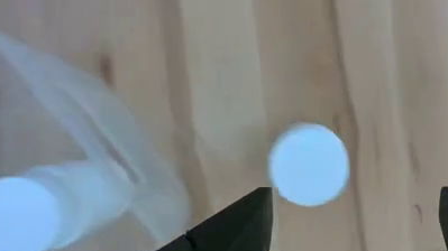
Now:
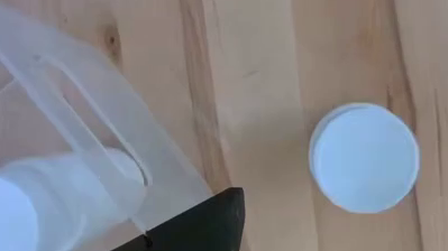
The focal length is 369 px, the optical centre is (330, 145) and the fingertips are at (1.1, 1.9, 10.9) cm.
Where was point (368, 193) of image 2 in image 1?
[313, 190]
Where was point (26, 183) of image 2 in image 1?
[51, 186]
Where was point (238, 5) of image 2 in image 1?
[214, 42]
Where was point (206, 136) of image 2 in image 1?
[184, 145]
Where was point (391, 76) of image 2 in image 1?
[337, 101]
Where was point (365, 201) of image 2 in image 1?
[311, 196]
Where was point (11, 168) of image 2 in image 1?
[37, 174]
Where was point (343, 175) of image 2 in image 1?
[295, 178]
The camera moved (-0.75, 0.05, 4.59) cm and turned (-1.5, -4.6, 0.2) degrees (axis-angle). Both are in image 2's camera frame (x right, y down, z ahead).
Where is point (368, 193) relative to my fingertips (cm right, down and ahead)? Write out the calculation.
In image 1: (313, 190)
Lens distortion: small
Without the rotation = (313, 190) rotated by (1.5, 4.6, -0.2) degrees = (343, 180)
Shift in x = 343 - 368 = -25 px
Pixels from centre = 343 - 330 = 13 px
Depth = (focal length * move right - pixels from centre * move ahead) / shift = (369 * (-0.75) - 13 * 4.59) / (-25) = (-276.75 - 59.67) / (-25) = -336.42 / (-25) = 13.5 cm
Right of the camera = (x - centre x) * depth / focal length = (368 - 330) * 13.5 / 369 = 1.4 cm
Down from the camera = (y - centre y) * depth / focal length = (193 - 145) * 13.5 / 369 = 1.8 cm
Offset = (right, down, depth) - fingertips = (1.4, 1.8, 13.5) - (1.1, 1.9, 10.9) = (0.3, -0.1, 2.6) cm
Between the fingers? no
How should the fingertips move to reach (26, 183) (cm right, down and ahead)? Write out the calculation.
In image 1: (51, 186)
Lens distortion: small
Without the rotation = (51, 186) rotated by (1.5, 4.6, -0.2) degrees = (96, 175)
Shift in x = 96 - 26 = 70 px
Pixels from centre = 96 - 330 = -234 px
Depth = (focal length * move right - pixels from centre * move ahead) / shift = (369 * (-0.75) - (-234) * 4.59) / 70 = (-276.75 - (-1074.06)) / 70 = 797.31 / 70 = 11.4 cm
Right of the camera ~ -9.6 cm
Down from the camera ~ 1.2 cm
Offset = (right, down, depth) - fingertips = (-9.6, 1.2, 11.4) - (1.1, 1.9, 10.9) = (-10.7, -0.7, 0.5) cm
Between the fingers? no
